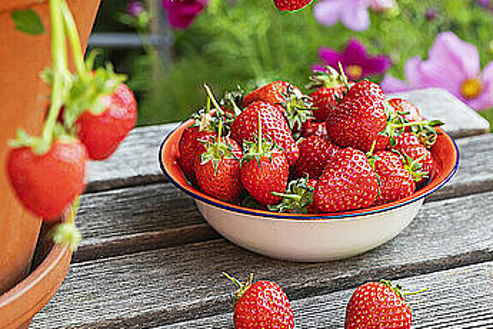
How far does the strawberry with green calyx seen at (47, 172) sit from the white enamel bowl seen at (310, 226)?
1: 5.3 inches
2: 2.8 inches
3: 9.9 inches
3
I'd like to know the width of the strawberry with green calyx seen at (47, 172).
1.3 inches
What distance separates the white enamel bowl from the camera?
1: 66.2 inches
2: 33.8 inches
2
